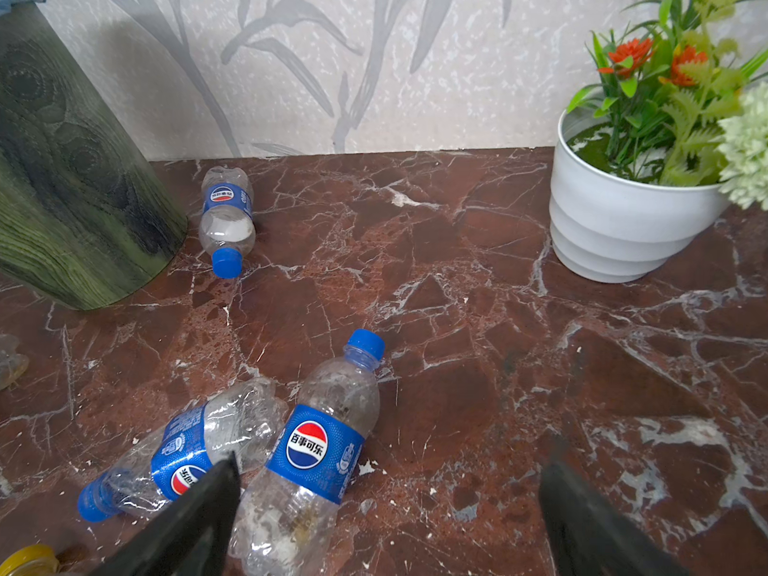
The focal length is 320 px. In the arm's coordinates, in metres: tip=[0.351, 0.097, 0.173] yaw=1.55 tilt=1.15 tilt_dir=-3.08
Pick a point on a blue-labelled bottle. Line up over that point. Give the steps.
Blue-labelled bottle: pixel (287, 510)
Spot straight below the gripper: (427, 528)
Gap right in the picture ~ -0.077 m
Gap up in the picture ~ 0.005 m
Picture right, in the arm's axes = (cos(yaw), sin(yaw)) = (cos(1.55), sin(1.55)) = (0.021, 1.000)
Picture up, in the arm's axes = (-sin(yaw), cos(yaw)) = (-1.000, 0.021)
Move = gap right * picture right + gap up * picture up = -0.077 * (0.021, 1.000) + 0.005 * (-1.000, 0.021) = (-0.007, -0.077) m
Goal = tip + move = (0.351, 0.097) + (-0.007, -0.077) = (0.344, 0.020) m
Length of the move = sqrt((-0.007)**2 + (-0.077)**2) = 0.077 m
Lined up already (within 0.02 m)? 0.077 >= 0.02, so no
